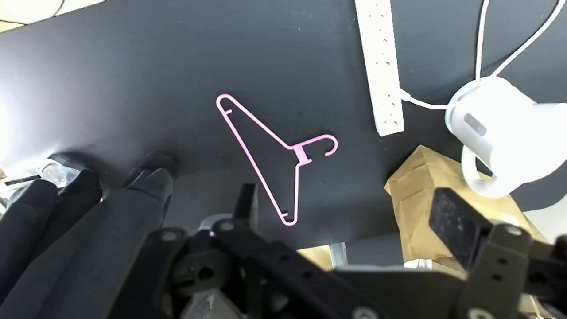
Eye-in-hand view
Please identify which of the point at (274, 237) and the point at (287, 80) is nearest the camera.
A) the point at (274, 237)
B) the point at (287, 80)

B) the point at (287, 80)

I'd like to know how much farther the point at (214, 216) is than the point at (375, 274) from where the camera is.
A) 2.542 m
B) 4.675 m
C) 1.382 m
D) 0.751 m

D) 0.751 m

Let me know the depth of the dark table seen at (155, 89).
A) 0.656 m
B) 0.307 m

A) 0.656 m

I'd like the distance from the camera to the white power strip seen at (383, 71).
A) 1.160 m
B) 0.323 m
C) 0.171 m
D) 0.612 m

D) 0.612 m

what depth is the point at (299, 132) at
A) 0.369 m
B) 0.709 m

B) 0.709 m

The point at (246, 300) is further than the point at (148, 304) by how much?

0.022 m

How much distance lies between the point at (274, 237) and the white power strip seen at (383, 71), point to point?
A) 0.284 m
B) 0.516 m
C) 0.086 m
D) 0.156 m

B) 0.516 m

